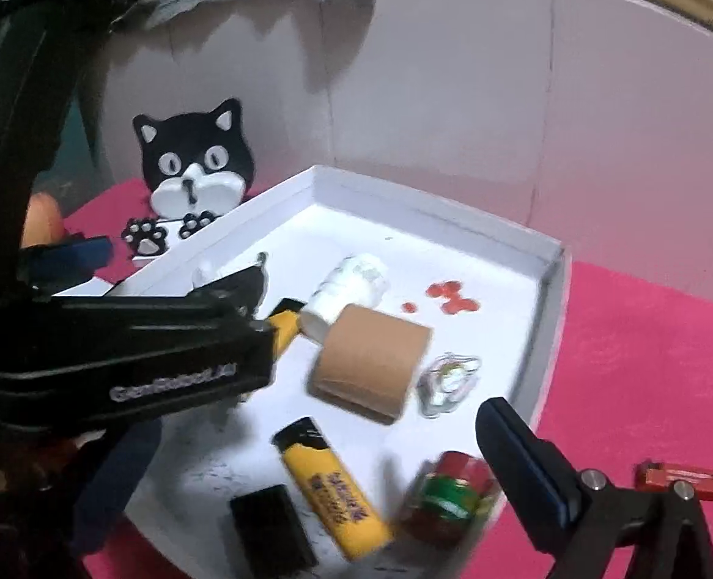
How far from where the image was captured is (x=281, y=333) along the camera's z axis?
22.9cm

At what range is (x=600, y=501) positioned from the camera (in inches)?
2.35

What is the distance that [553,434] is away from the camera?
0.618ft

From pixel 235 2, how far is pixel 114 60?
22.3cm

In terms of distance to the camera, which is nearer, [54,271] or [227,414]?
[54,271]

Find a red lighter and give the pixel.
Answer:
(687, 474)

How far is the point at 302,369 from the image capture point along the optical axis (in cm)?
22.4

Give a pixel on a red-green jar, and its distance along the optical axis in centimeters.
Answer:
(450, 494), 14.3 centimeters

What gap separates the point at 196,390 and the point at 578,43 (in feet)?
1.080

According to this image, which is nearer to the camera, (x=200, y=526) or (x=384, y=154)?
(x=200, y=526)

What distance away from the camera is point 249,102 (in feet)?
1.138

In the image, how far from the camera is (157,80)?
0.361 m

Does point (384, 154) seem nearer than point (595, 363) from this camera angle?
No

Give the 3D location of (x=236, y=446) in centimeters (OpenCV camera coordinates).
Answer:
(-6.3, 8.5, 18.2)

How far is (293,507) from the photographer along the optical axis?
0.482 ft

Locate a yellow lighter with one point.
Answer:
(331, 491)

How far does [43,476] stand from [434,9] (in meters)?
0.354

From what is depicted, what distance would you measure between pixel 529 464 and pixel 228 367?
0.084 meters

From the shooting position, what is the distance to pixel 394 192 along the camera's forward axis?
0.327 m

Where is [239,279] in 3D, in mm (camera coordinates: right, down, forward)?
(-46, -4, 143)

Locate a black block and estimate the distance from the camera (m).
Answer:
(270, 534), 0.135 m
